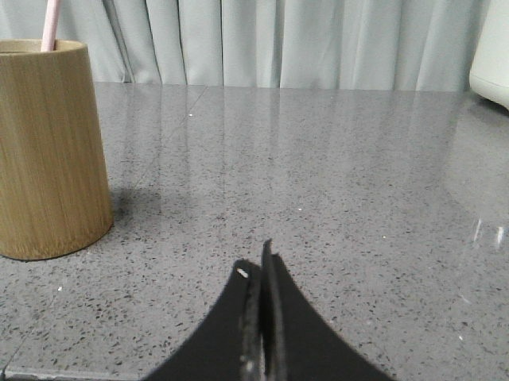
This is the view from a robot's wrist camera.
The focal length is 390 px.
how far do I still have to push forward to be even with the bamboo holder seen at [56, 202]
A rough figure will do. 13 centimeters.
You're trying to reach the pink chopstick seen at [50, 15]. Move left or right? Left.
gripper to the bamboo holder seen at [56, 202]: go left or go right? Left.
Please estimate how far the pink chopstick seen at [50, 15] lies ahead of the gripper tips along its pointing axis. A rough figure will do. 19 centimeters.
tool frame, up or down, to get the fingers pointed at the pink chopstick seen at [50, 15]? Up.
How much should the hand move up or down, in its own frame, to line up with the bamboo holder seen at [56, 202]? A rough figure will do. 3 centimeters down.
